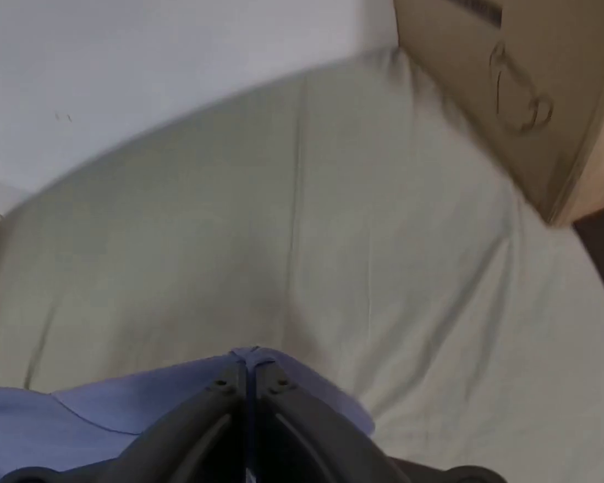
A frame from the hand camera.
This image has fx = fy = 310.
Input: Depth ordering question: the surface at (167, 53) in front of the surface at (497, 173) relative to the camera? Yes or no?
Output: no
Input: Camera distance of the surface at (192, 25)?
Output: 57 centimetres
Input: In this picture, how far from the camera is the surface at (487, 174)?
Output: 44 centimetres
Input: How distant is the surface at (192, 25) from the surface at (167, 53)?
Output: 9 centimetres
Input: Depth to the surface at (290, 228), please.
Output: 47 centimetres
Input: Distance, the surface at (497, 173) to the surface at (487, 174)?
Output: 2 centimetres
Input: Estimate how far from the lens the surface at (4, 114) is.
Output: 56 centimetres
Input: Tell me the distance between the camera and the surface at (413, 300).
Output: 37 centimetres
